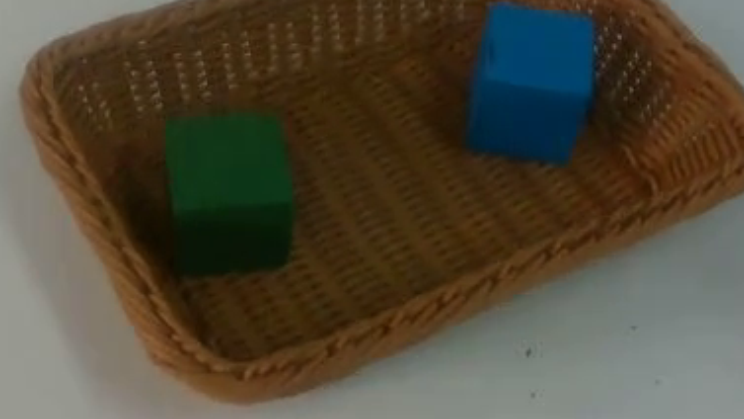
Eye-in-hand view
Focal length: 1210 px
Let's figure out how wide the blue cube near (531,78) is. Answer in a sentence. To grasp the blue cube near (531,78), the gripper must open about 2.1 inches.
